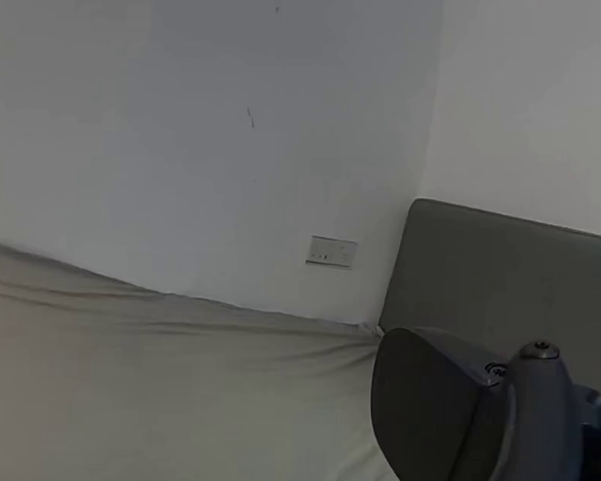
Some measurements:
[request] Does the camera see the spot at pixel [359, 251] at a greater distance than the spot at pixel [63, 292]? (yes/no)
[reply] yes
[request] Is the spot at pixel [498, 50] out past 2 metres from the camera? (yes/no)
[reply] no
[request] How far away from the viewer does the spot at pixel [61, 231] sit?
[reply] 1.31 metres
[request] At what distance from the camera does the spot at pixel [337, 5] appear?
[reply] 1.40 metres
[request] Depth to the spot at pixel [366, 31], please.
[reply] 1.45 metres
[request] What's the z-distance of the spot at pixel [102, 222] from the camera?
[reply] 1.34 metres
